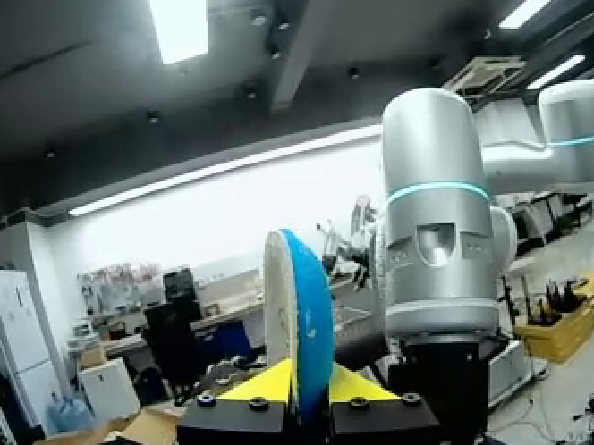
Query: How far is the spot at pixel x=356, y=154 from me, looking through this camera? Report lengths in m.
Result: 5.372
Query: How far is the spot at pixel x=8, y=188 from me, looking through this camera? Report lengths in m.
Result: 3.963
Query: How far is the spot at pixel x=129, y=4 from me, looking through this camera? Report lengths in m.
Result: 2.466
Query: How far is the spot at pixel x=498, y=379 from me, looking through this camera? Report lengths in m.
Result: 1.624
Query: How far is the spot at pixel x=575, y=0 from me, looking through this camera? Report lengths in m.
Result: 3.222
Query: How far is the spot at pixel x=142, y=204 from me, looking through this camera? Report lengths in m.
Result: 4.763
